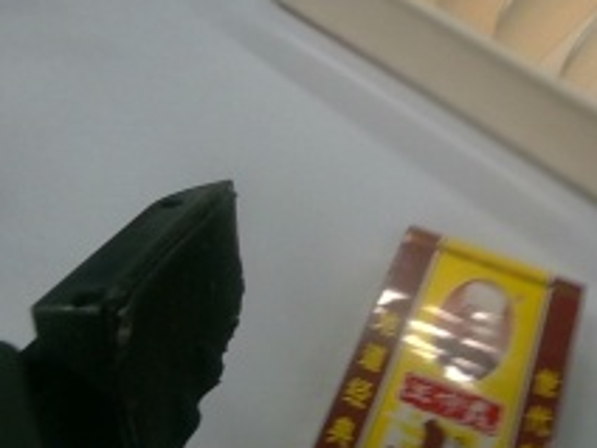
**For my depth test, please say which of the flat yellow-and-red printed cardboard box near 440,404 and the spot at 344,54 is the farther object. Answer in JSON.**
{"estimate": "spot at 344,54"}

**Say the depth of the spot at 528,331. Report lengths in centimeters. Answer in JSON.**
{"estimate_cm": 17.1}

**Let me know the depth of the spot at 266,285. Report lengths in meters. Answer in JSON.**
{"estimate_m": 0.213}

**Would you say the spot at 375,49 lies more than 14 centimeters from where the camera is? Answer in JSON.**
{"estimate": true}

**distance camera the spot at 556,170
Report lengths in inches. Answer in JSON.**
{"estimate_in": 8.8}

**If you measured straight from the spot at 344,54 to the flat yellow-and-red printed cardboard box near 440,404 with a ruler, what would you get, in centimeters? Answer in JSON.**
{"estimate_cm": 16.8}

